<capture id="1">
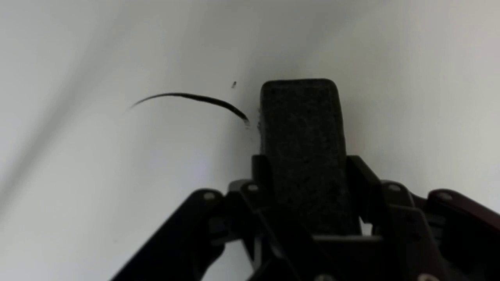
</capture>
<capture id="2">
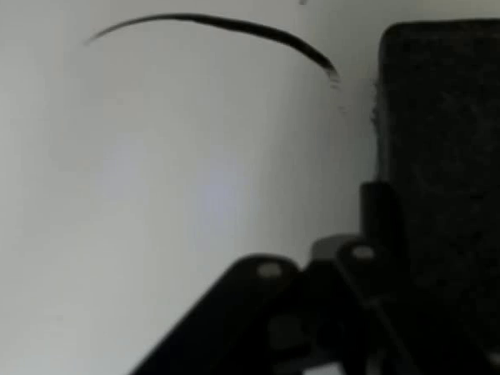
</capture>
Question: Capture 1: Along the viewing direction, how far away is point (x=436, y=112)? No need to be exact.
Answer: About 0.20 m.

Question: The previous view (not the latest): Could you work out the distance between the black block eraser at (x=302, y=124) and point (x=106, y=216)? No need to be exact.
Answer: About 0.14 m.

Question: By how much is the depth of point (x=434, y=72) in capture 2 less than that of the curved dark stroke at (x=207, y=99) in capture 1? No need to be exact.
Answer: 0.05 m.

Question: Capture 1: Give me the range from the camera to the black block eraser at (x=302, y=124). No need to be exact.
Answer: About 0.16 m.

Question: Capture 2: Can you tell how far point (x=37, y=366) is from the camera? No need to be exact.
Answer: About 0.20 m.

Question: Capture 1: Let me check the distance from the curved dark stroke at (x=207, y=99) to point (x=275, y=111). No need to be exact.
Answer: About 0.06 m.

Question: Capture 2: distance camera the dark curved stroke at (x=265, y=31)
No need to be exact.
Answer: About 0.20 m.

